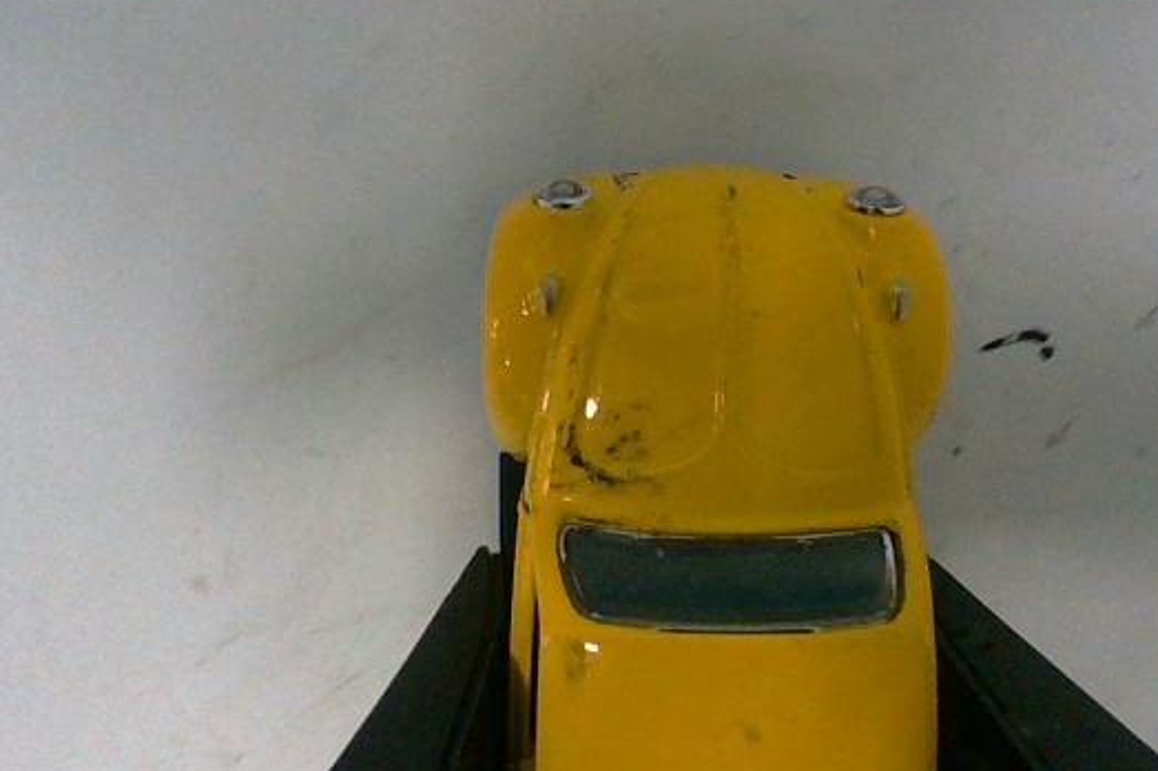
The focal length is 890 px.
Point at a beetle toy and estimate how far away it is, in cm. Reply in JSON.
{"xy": [718, 492], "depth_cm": 7.7}
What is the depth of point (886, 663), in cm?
7.2
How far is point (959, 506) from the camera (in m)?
0.114
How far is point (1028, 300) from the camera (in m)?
0.113
